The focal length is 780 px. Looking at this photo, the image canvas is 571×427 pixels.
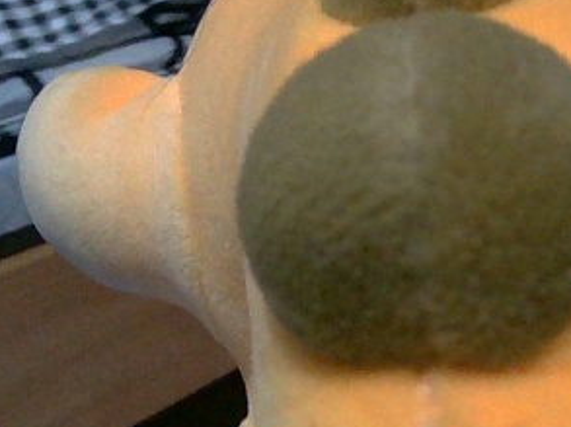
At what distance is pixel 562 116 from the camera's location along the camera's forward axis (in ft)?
0.170

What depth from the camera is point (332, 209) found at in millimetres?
52

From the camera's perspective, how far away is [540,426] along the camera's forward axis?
50 mm

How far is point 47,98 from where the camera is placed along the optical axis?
0.508ft

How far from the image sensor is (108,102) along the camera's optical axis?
147 mm

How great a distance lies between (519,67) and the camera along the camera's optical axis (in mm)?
53

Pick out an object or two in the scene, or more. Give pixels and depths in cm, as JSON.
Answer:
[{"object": "orange-yellow plush toy", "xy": [519, 367], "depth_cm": 5.1}]

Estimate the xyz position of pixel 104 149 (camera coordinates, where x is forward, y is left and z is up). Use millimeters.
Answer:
(136, 30, 11)

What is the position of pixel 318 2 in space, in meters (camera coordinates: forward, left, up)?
(0.065, -0.003, 0.018)

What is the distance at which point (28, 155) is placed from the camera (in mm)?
151

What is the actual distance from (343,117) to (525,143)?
0.012 meters

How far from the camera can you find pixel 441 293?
5.0 centimetres
